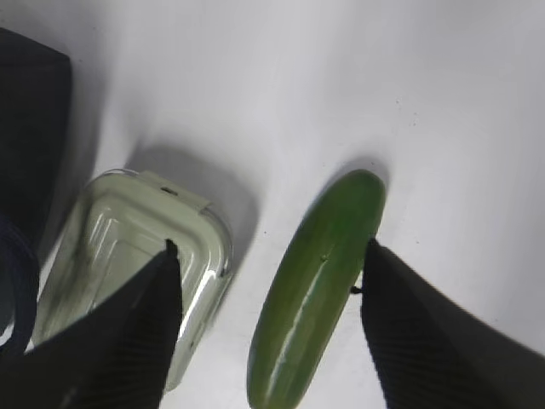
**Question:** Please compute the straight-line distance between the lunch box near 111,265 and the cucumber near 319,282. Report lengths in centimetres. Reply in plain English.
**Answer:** Measured point to point, the lunch box near 111,265 and the cucumber near 319,282 are 12.8 centimetres apart.

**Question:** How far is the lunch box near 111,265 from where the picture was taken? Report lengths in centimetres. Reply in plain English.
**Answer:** The lunch box near 111,265 lies at roughly 25.9 centimetres from the camera.

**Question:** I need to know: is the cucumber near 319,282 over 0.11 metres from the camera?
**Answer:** yes

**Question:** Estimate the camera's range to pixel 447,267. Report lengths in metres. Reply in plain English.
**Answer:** Pixel 447,267 appears at a camera distance of 0.272 metres.

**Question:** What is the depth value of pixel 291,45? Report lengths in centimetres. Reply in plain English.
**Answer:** The range from the camera to pixel 291,45 is 28.0 centimetres.

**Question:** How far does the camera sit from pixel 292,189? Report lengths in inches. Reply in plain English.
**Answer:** The z-distance from the camera to pixel 292,189 is 11.4 inches.

